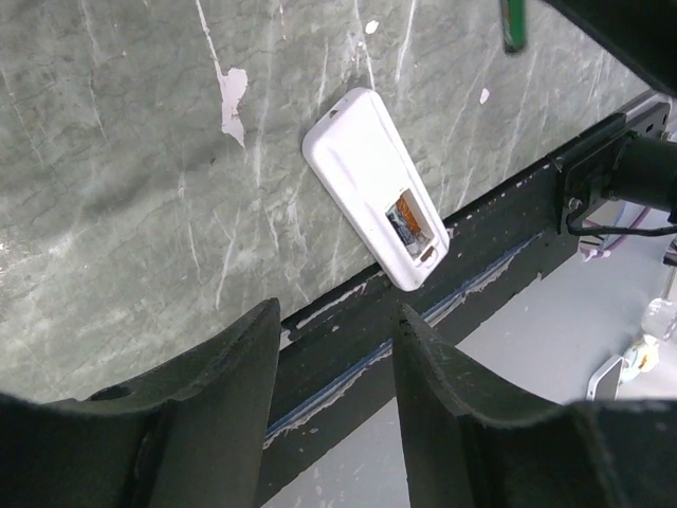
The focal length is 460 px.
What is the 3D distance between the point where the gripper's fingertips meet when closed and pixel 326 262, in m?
0.118

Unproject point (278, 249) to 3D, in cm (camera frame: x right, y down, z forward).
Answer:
(-3.1, -0.2, 24.3)

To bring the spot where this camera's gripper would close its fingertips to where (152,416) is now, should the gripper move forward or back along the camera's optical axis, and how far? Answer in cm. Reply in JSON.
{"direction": "back", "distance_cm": 9.3}

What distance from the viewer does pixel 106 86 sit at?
169 mm

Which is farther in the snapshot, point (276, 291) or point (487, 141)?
point (487, 141)

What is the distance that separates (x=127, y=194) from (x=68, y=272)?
39 millimetres

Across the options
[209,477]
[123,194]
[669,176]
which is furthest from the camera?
[669,176]

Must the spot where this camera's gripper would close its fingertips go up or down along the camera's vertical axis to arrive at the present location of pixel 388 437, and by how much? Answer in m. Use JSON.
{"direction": "down", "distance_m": 0.132}

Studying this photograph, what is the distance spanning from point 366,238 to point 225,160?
92mm

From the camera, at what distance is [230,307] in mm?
238

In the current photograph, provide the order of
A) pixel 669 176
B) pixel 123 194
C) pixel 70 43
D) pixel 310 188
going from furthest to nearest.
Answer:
pixel 669 176, pixel 310 188, pixel 123 194, pixel 70 43

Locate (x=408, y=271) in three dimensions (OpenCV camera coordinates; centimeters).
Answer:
(4.4, 1.1, 28.1)

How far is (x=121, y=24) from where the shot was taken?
16.5cm

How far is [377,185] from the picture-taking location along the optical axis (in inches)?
9.45

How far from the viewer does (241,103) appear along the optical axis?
7.97 inches

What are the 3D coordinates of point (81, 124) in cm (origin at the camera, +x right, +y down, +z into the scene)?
(-9.4, -4.7, 16.9)

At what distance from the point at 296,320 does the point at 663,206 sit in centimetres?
35.3

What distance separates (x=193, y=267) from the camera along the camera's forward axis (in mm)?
217

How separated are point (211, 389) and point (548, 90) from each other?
0.351 meters

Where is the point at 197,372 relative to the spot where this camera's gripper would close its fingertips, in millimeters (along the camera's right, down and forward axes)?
(-26, 4, -62)

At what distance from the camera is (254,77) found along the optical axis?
201 millimetres

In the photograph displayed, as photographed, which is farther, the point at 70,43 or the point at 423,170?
the point at 423,170

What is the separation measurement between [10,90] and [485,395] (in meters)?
0.173

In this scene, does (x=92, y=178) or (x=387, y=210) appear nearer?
(x=92, y=178)

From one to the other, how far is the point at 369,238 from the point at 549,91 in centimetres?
20.0

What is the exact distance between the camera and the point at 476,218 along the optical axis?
342mm

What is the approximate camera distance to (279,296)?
0.255 metres
